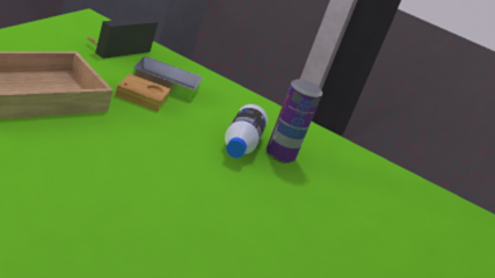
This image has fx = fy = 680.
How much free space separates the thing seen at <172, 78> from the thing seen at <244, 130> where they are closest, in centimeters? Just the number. 9
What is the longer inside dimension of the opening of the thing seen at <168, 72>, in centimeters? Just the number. 11
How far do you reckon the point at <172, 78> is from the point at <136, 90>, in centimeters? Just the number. 14
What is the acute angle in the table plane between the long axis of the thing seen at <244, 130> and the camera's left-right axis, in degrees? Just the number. 77
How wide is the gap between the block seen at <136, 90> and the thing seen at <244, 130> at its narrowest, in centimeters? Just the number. 12
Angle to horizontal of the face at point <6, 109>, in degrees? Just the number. 90
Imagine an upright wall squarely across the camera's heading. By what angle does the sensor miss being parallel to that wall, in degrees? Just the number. 27
